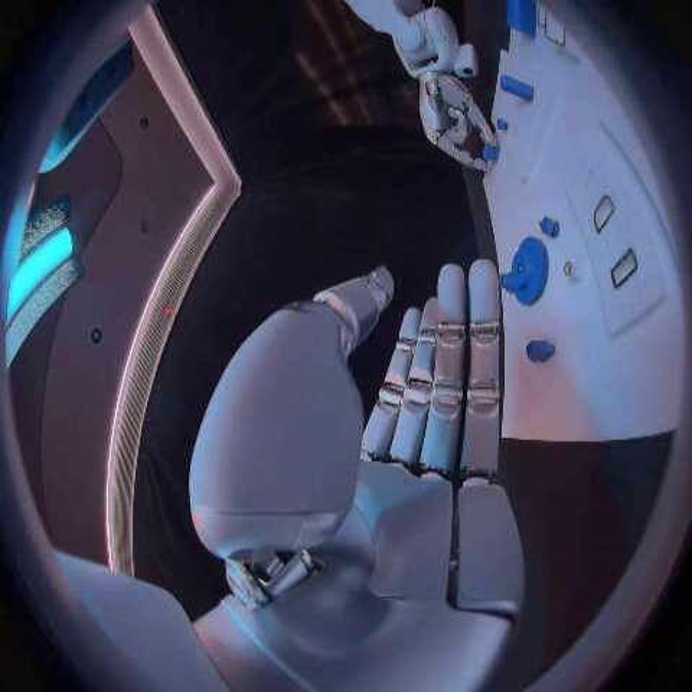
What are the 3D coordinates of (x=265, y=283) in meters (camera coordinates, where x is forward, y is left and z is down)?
(0.952, 0.444, -0.262)

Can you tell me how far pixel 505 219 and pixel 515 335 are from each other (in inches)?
5.93

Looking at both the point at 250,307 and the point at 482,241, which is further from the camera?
the point at 250,307

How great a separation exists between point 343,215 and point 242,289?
0.647 m

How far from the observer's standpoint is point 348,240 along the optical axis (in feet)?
2.899

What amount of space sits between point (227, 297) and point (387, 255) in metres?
0.917

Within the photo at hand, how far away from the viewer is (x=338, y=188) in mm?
1030

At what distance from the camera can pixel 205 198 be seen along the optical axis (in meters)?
1.197

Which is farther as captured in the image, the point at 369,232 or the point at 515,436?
the point at 369,232

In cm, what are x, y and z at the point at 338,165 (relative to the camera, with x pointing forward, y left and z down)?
(111.2, 8.3, -98.2)

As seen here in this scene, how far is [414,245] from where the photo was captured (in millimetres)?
772

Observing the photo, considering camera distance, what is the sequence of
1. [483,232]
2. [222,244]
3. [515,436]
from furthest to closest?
[222,244]
[483,232]
[515,436]

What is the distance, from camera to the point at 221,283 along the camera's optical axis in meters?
1.067

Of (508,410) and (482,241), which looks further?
(482,241)

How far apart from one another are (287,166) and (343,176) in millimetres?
646

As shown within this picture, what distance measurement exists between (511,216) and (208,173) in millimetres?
2078

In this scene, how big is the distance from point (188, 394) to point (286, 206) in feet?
3.667

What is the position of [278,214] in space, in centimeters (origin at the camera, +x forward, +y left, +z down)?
(112.0, 46.7, -68.9)

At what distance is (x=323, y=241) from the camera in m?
0.927

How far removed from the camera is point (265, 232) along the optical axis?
43.05 inches

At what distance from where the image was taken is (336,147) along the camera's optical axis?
1166 millimetres

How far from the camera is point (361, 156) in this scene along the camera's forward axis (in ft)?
3.524

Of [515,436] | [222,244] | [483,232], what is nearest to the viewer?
[515,436]
